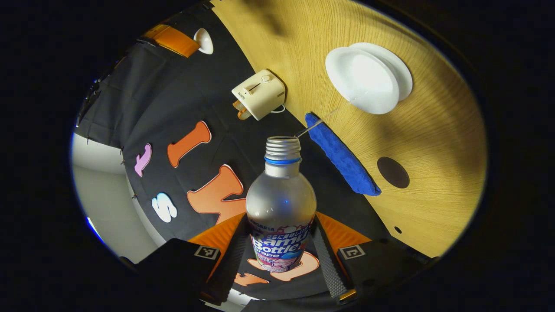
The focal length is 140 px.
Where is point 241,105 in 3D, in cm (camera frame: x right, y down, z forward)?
(-13.2, -22.3, 46.2)

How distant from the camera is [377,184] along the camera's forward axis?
317 mm

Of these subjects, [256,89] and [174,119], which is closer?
[256,89]

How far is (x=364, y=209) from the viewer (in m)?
0.446

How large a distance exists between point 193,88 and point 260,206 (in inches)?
29.88

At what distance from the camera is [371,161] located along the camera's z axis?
283 millimetres

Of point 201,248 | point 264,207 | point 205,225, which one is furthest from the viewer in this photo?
point 205,225

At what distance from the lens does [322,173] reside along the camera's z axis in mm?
514

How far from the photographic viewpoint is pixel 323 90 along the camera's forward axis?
251 millimetres

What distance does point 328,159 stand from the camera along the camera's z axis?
1.725 feet

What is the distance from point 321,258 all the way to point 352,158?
0.333 m

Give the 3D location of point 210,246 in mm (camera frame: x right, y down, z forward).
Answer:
(-48, 72, 72)

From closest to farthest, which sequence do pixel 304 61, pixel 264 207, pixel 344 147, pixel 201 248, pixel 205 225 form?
pixel 201 248 < pixel 264 207 < pixel 304 61 < pixel 344 147 < pixel 205 225

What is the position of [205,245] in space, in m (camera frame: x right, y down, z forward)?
(-0.053, 0.073, 0.072)

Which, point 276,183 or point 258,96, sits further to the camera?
point 258,96

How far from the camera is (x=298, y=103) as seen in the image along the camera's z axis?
1.420 ft

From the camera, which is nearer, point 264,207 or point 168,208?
point 264,207

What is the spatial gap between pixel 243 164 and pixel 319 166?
31.0 cm

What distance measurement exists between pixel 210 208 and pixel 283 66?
656mm

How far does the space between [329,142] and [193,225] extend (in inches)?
28.87

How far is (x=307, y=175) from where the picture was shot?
1.709 feet

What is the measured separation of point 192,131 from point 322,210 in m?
0.753

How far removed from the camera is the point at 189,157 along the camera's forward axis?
23.95 inches
